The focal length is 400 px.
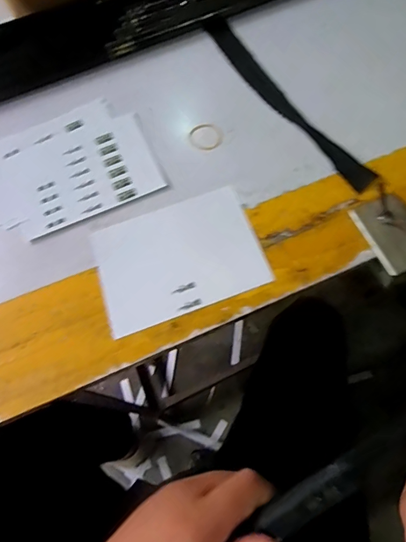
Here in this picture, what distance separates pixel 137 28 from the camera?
0.546 m

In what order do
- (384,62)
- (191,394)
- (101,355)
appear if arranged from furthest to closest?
(191,394), (384,62), (101,355)

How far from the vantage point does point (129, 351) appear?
388 millimetres

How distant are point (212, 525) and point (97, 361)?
0.204 meters

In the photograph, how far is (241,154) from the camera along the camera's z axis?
0.460 m

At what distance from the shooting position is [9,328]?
41.1 centimetres

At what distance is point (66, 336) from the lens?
0.401m

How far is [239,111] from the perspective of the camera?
0.481 meters

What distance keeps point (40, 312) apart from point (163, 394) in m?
0.731

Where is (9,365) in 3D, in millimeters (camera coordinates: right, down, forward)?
(-179, 86, 397)

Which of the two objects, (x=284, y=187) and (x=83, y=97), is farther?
(x=83, y=97)

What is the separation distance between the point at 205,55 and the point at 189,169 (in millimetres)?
182

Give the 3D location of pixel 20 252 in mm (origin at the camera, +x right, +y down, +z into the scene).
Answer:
(-251, -28, 581)

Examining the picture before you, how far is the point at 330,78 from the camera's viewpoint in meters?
0.489

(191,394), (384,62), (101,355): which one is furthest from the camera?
(191,394)

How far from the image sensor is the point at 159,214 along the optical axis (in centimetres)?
44.4

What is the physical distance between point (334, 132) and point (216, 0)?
0.951 feet

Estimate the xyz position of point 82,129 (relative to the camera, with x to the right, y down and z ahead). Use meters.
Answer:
(-0.150, -0.179, 0.507)

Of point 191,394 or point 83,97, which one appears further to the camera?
point 191,394

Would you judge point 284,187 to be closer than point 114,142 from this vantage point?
Yes

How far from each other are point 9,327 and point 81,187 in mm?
169

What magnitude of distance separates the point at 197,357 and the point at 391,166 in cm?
80.4

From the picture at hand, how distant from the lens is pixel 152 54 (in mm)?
535
